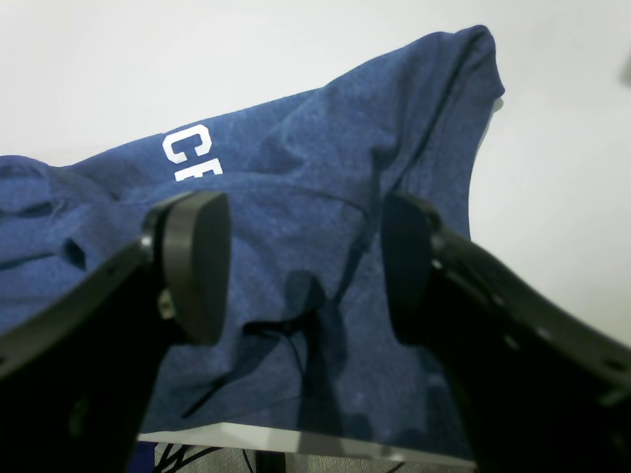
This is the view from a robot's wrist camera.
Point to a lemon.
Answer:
I can't see the lemon here.
Compute the depth of the cloth seen at [310, 163] in camera coordinates.
Answer:
~0.193 m
